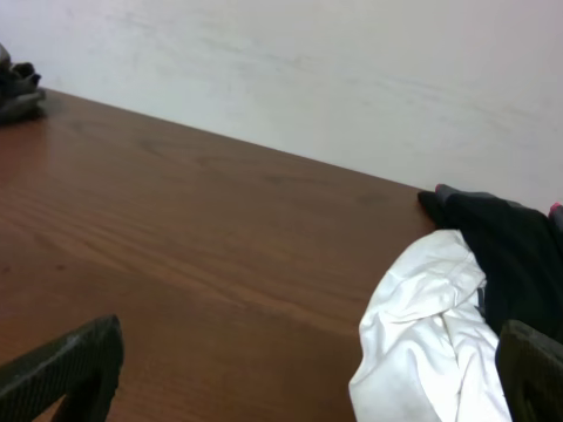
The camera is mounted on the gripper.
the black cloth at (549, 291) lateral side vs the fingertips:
right
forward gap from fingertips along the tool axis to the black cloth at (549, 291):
0.241 m
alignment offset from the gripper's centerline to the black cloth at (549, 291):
right: 0.239 m, down: 0.161 m
